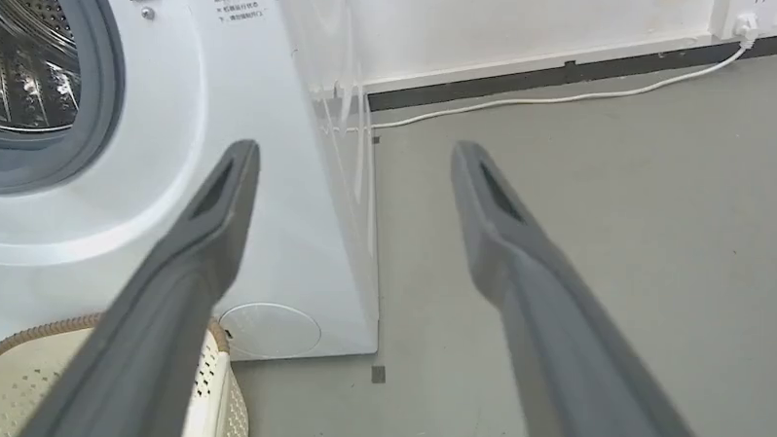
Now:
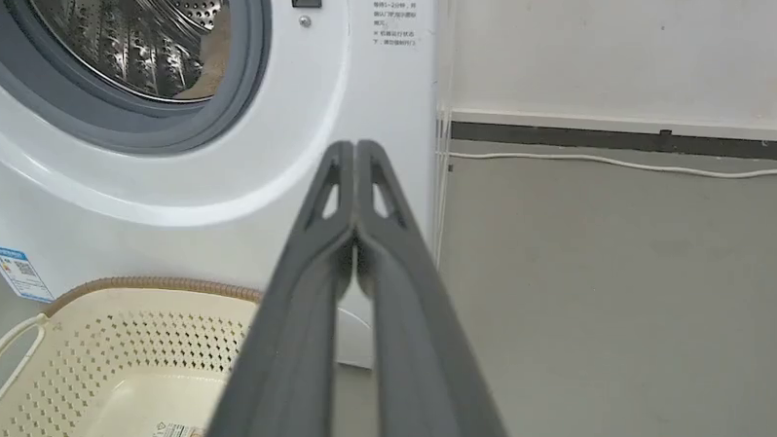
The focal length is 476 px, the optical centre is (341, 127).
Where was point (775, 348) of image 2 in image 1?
[700, 244]
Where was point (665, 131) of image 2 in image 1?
[569, 62]
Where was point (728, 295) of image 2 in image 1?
[650, 203]
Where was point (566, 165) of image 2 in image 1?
[485, 114]
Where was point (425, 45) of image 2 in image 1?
[273, 13]
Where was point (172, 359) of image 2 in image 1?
hidden
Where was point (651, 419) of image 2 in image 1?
hidden
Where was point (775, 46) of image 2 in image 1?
out of view
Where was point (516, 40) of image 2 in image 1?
[412, 2]
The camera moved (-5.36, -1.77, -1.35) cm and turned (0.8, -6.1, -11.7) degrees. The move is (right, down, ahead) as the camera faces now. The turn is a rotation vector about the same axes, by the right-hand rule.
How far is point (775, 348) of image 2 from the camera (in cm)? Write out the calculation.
Match in image 1: (700, 244)
Lens distortion: too large to triangulate
Depth by eye ~ 56.8 cm
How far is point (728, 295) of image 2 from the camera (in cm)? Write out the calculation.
Match in image 1: (650, 203)
Lens distortion: too large to triangulate
Depth by eye ~ 63.9 cm
